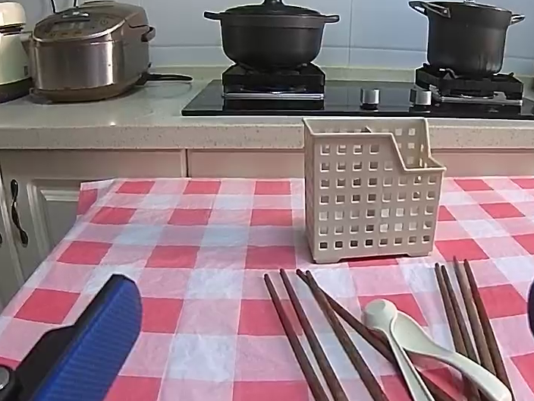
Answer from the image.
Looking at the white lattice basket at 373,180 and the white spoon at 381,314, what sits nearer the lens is the white spoon.
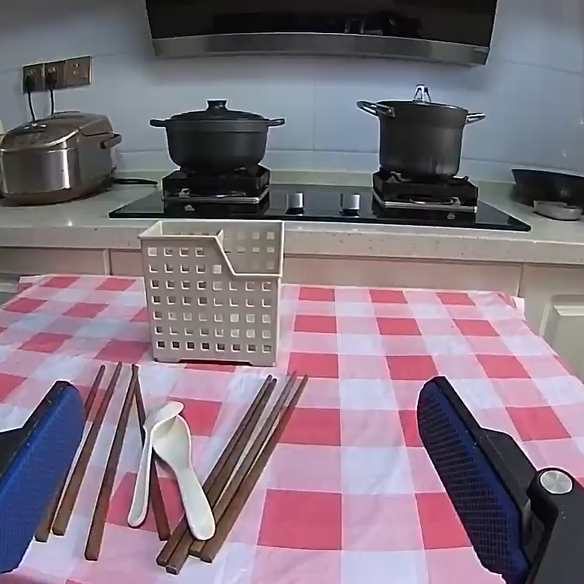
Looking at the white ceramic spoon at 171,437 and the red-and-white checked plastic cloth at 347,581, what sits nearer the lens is the red-and-white checked plastic cloth.
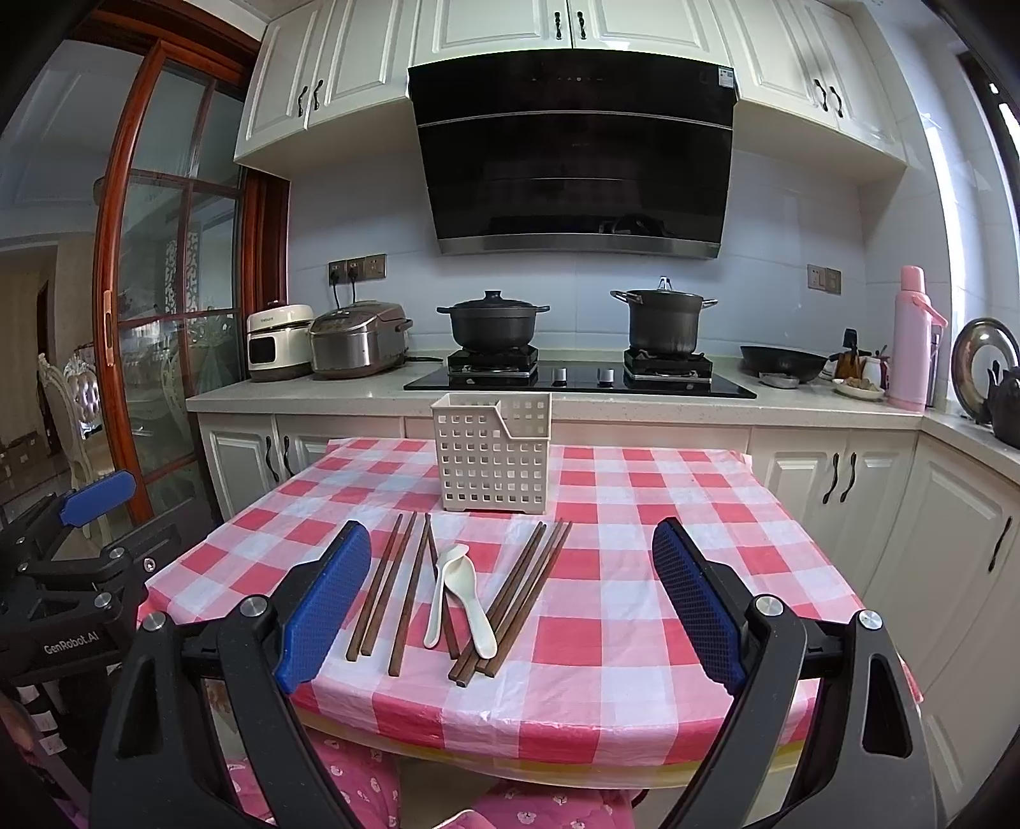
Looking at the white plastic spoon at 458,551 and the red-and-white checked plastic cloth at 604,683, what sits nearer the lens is the red-and-white checked plastic cloth.
